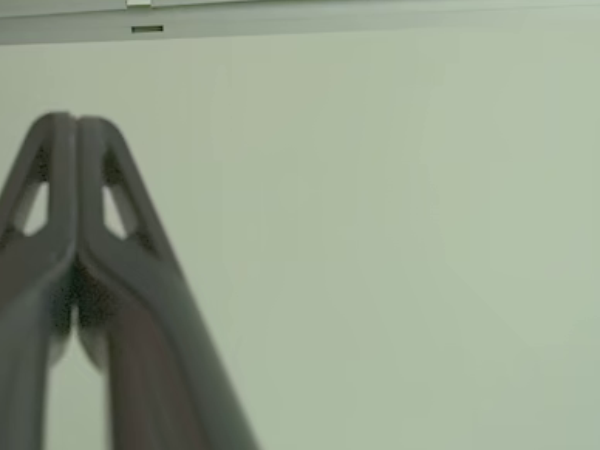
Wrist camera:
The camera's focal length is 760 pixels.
From this vantage point, how far off is the spot at <477, 161>?
a) 1336 mm
b) 889 mm
c) 394 mm
d) 592 mm

b) 889 mm

From the camera, how far is the spot at <504, 156>?
a) 325 mm
b) 887 mm
c) 536 mm

b) 887 mm

Need depth of the spot at <568, 337> from the camera.
a) 1063 mm
b) 1696 mm

a) 1063 mm

Is the spot at <370, 82> nearer to the point the photo was taken from than the spot at <399, 438>?
a) Yes
b) No

a) Yes

